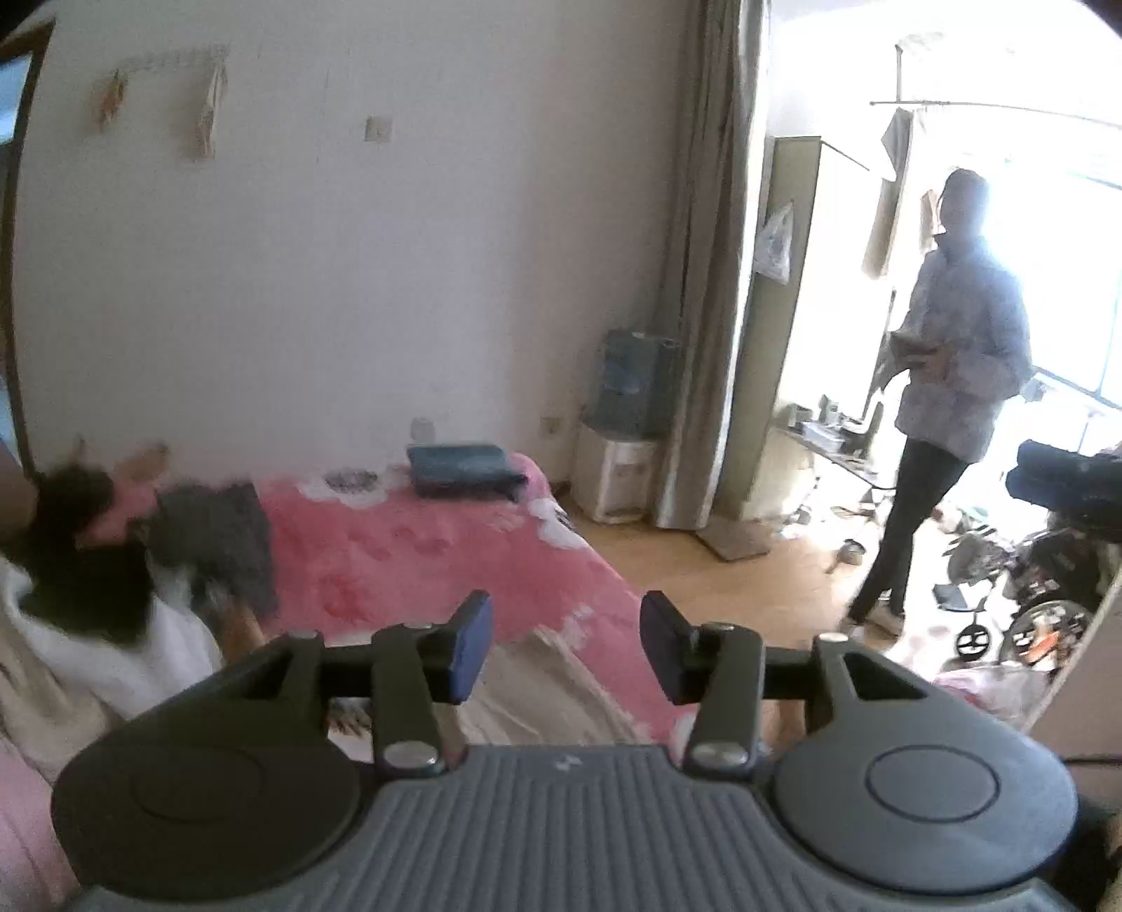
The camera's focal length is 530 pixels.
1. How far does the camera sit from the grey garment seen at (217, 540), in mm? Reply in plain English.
From where the picture was taken, the grey garment seen at (217, 540) is about 636 mm away.
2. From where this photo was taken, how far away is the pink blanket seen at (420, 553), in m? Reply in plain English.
The camera is separated from the pink blanket seen at (420, 553) by 0.962 m.
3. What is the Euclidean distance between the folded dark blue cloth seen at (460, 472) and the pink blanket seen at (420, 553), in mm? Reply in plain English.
The distance separating the folded dark blue cloth seen at (460, 472) and the pink blanket seen at (420, 553) is roughly 282 mm.
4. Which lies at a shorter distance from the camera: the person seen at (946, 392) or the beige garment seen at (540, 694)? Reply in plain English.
Between the person seen at (946, 392) and the beige garment seen at (540, 694), the one closer to the camera is the beige garment.
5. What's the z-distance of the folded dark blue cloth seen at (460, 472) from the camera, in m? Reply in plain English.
Seen from the camera, the folded dark blue cloth seen at (460, 472) lies at a depth of 1.193 m.
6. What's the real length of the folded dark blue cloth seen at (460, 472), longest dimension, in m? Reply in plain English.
Tip to tip, the folded dark blue cloth seen at (460, 472) measures about 0.266 m.
